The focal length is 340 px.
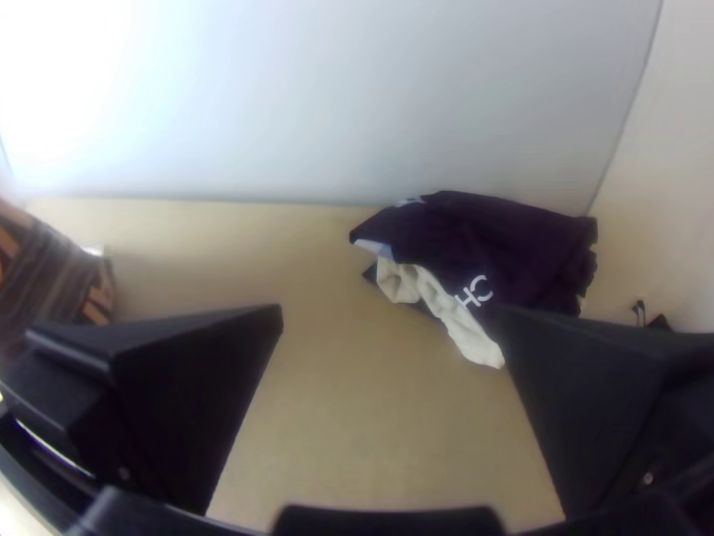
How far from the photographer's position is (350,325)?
440 millimetres

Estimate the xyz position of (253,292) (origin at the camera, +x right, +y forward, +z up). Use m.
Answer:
(-0.147, 0.470, -0.037)

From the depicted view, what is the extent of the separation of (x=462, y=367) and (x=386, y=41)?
1.684ft

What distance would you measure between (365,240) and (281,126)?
342mm

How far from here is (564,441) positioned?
0.207 feet

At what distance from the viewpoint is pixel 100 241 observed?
1.699 feet

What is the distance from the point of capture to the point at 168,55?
485mm

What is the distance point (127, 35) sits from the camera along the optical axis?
1.448 feet

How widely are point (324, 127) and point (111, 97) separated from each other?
51.0 cm

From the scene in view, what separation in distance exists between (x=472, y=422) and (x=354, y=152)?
0.517m

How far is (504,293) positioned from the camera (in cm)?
32.0

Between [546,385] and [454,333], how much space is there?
33.8 centimetres

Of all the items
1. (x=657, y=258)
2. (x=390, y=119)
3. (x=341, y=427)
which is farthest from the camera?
(x=657, y=258)

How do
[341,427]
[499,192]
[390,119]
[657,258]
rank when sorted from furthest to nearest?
[657,258] → [499,192] → [390,119] → [341,427]

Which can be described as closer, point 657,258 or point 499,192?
point 499,192

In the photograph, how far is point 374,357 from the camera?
409 millimetres

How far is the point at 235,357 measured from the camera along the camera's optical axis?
0.077 m

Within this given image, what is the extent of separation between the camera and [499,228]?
356 millimetres

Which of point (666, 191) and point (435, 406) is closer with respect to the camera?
point (435, 406)

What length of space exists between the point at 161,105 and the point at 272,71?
0.264 m

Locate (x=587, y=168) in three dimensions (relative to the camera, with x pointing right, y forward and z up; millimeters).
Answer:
(524, 623, 216)

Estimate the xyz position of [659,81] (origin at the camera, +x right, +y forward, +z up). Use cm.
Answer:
(65.4, 43.0, 38.6)

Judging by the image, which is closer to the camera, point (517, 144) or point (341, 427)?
point (341, 427)
